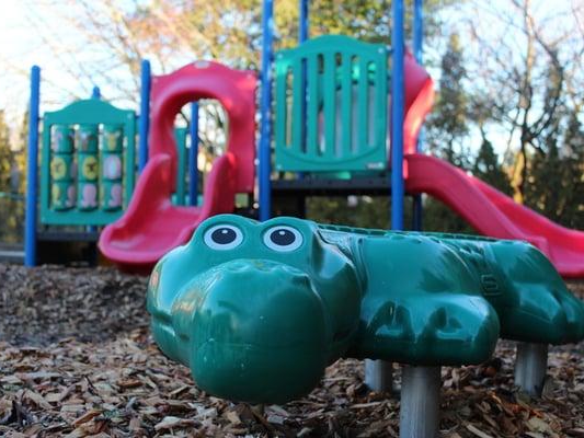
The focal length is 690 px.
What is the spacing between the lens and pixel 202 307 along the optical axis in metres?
1.70

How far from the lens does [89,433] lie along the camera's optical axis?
7.96ft

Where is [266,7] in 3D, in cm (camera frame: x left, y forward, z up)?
(28, 755, 233)

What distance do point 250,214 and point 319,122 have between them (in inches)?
56.7

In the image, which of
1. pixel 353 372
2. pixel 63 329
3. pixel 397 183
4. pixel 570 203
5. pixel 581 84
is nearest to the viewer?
pixel 353 372

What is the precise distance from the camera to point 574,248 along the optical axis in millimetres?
7169

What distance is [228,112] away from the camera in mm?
7582

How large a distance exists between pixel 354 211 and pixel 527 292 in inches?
474

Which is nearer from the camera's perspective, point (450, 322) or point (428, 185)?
point (450, 322)

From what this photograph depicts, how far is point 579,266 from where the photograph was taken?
6.75 meters

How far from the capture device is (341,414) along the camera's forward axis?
9.11 ft

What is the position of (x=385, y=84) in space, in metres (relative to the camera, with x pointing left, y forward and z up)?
(-0.95, 7.02, 1.37)

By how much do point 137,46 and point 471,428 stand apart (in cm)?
1723

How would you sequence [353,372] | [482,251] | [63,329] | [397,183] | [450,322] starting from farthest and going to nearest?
1. [397,183]
2. [63,329]
3. [353,372]
4. [482,251]
5. [450,322]

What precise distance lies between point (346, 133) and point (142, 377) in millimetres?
4327

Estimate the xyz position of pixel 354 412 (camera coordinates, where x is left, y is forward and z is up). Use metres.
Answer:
(-0.26, 2.84, -0.80)

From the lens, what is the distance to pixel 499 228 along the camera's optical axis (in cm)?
673

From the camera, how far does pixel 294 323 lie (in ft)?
5.53

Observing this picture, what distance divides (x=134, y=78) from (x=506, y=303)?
1721 cm

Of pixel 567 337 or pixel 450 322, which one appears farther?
pixel 567 337

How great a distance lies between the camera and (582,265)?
676cm

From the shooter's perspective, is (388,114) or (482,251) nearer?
(482,251)

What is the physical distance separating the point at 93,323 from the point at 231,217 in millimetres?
3776
